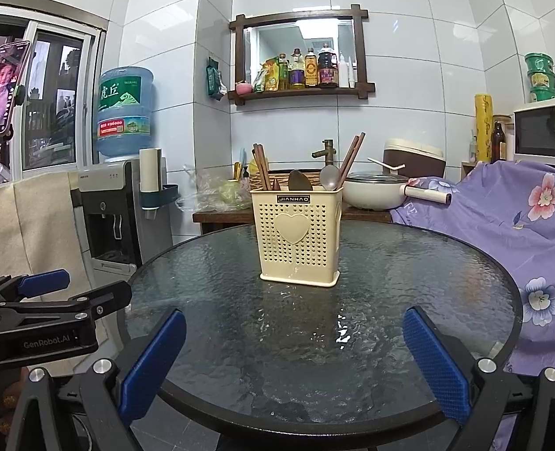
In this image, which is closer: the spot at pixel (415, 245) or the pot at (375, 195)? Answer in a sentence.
In this photo, of the spot at pixel (415, 245) and the pot at (375, 195), the one closer to the camera is the spot at pixel (415, 245).
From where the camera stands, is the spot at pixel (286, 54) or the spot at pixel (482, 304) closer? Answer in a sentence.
Of the two, the spot at pixel (286, 54) and the spot at pixel (482, 304), the one nearest the camera is the spot at pixel (482, 304).
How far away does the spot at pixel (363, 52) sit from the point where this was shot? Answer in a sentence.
The spot at pixel (363, 52) lies at roughly 117.3 centimeters from the camera.
